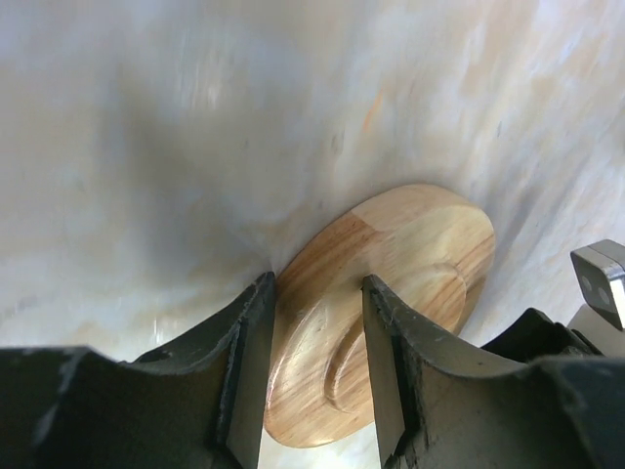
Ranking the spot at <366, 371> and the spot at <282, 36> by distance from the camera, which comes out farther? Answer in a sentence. I think the spot at <366, 371>.
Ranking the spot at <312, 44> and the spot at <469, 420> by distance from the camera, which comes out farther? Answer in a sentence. I think the spot at <312, 44>.
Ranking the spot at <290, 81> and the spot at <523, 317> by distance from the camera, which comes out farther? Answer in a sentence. I think the spot at <523, 317>.
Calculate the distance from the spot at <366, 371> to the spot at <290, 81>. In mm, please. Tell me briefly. Somewhere around 135 millimetres.
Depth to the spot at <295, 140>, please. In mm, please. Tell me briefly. Maybe 126 millimetres.
